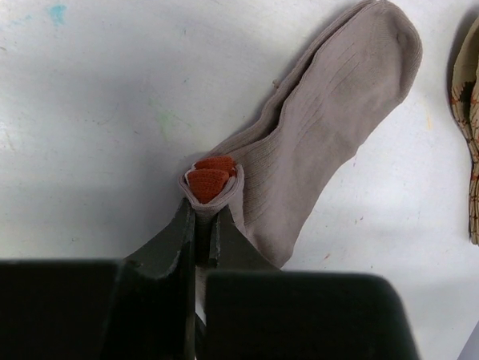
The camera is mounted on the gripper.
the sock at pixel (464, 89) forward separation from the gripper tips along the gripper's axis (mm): 121
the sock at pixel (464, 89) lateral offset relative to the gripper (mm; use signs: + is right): 191
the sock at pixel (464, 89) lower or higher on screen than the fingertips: higher
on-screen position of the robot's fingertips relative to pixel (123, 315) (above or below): above
